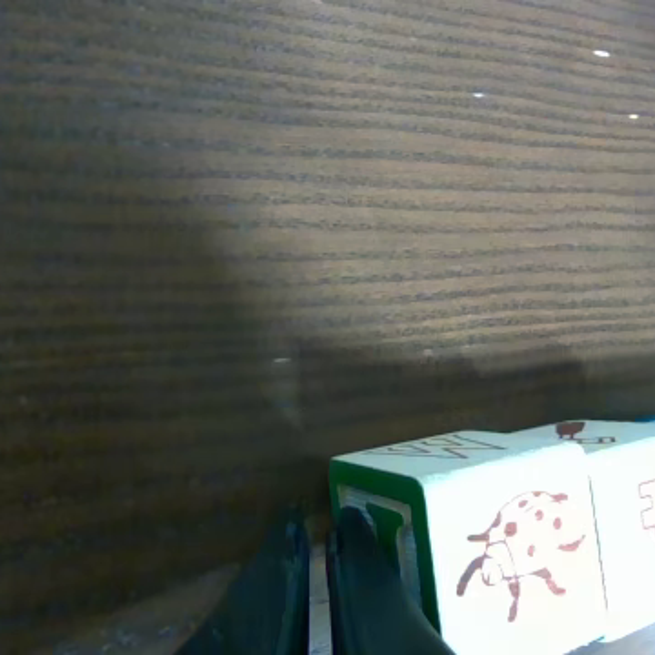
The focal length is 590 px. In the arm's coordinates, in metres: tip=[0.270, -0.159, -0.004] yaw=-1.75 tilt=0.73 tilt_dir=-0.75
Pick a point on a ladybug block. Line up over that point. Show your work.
Ladybug block: pixel (519, 548)
Going straight down, the gripper lands at: (302, 532)
Error right in the image ≈ 0.020 m
Error up in the image ≈ 0.002 m
Image right, in the arm's axes = (cos(yaw), sin(yaw)) = (cos(-1.75), sin(-1.75)) = (-0.178, -0.984)
Image up, in the arm's axes = (-sin(yaw), cos(yaw)) = (0.984, -0.178)
Move = error right × image right + error up × image up = 0.020 × (-0.178, -0.984) + 0.002 × (0.984, -0.178) = (-0.002, -0.020) m
New position = tip + move = (0.270, -0.159) + (-0.002, -0.020) = (0.268, -0.179) m
Distance to move = √((-0.002)² + (-0.020)²) = 0.02010 m
Already lined up (within 0.02 m)? 0.02010 ≥ 0.02, so no
